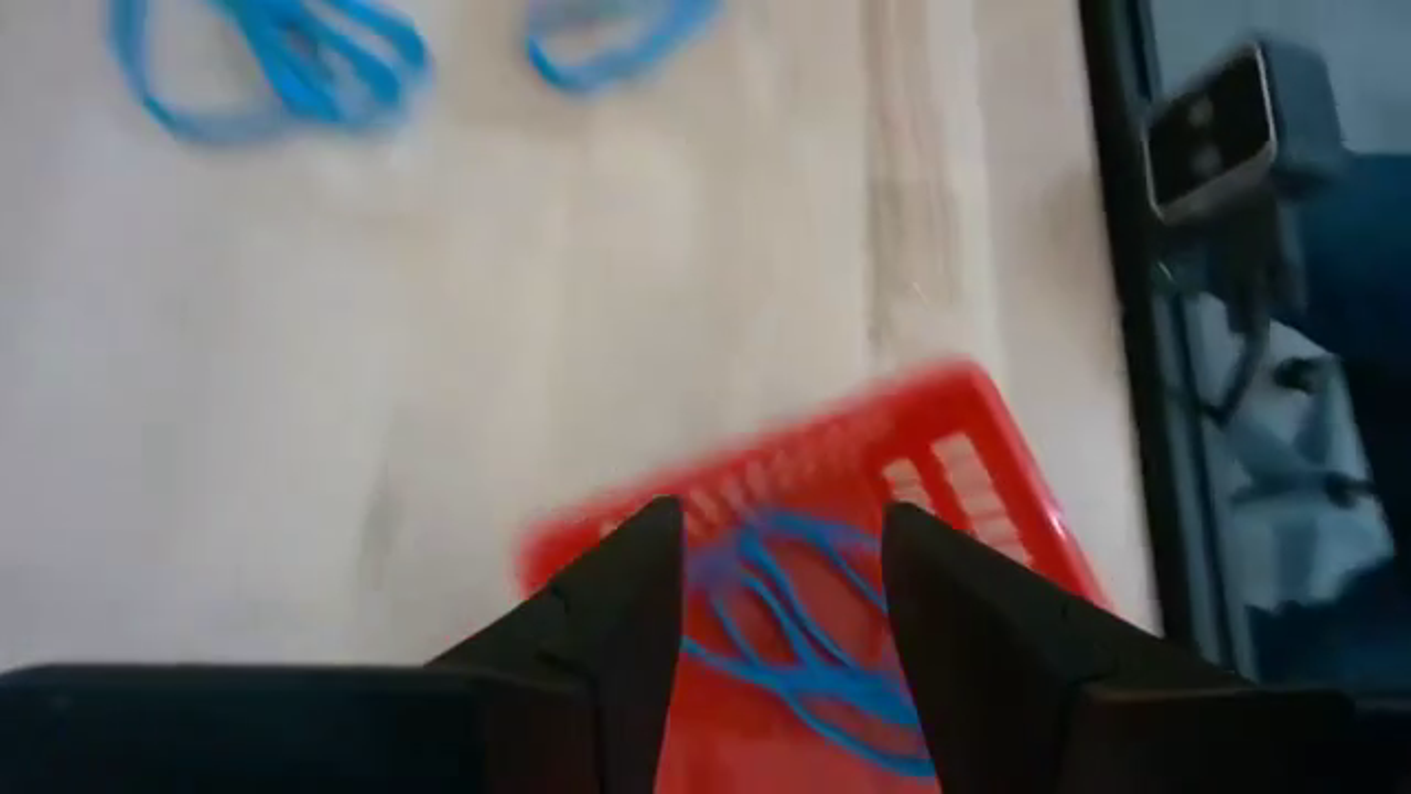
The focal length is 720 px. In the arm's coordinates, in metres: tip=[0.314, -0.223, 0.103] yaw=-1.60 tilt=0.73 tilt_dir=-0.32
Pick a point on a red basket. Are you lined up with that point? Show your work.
Red basket: at (918, 442)
Spot straight below the gripper: (661, 589)
Gap right in the image ≈ 0.063 m
Gap up in the image ≈ 0.036 m
Image right, in the arm's axes = (cos(yaw), sin(yaw)) = (cos(-1.60), sin(-1.60)) = (-0.029, -1.000)
Image up, in the arm's axes = (-sin(yaw), cos(yaw)) = (1.000, -0.029)
Move = gap right × image right + gap up × image up = 0.063 × (-0.029, -1.000) + 0.036 × (1.000, -0.029) = (0.034, -0.064) m
New position = tip + move = (0.314, -0.223) + (0.034, -0.064) = (0.348, -0.287) m
Distance to move = √(0.034² + (-0.064)²) = 0.072 m
Lined up (within 0.02 m)? 0.072 ≥ 0.02, so no
